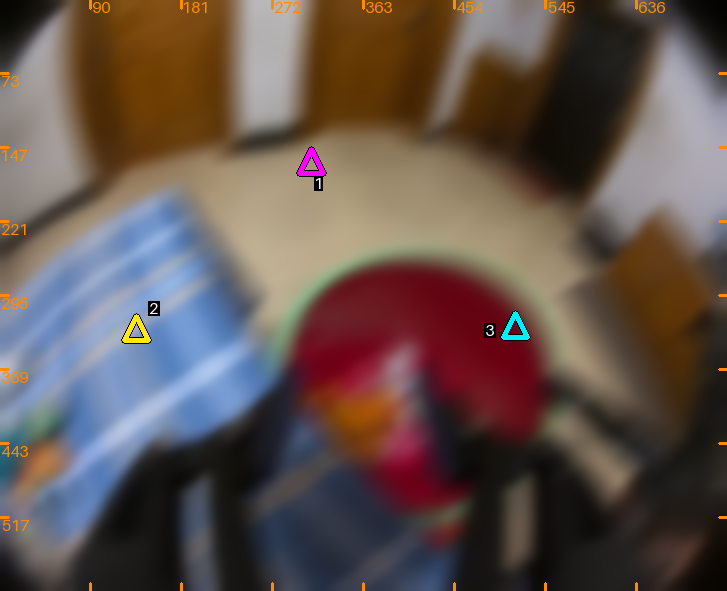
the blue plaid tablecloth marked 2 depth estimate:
157 mm
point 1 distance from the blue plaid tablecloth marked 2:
1468 mm
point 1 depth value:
1392 mm
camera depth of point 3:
248 mm
